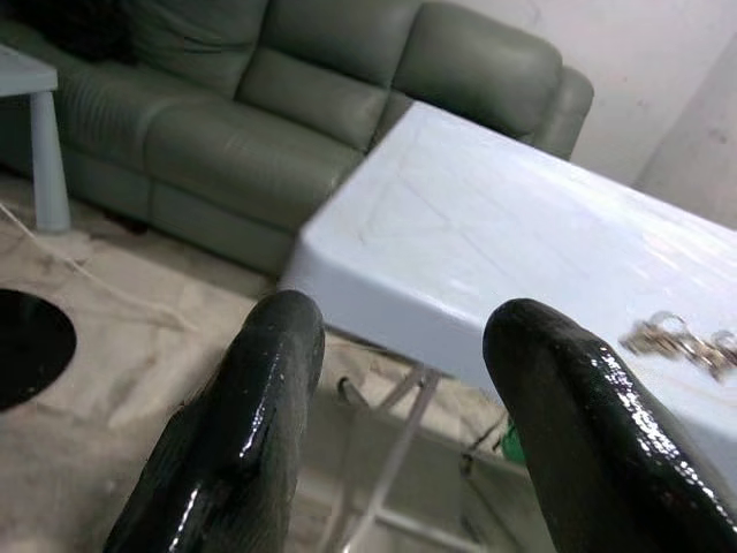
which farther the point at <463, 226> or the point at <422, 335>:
The point at <463, 226>.
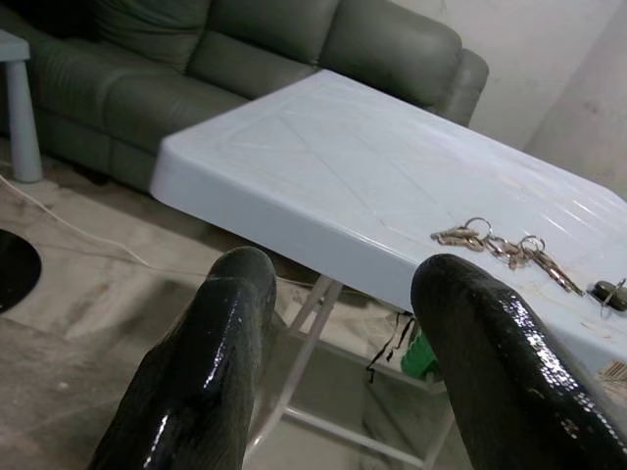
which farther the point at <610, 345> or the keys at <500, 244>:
The keys at <500, 244>.
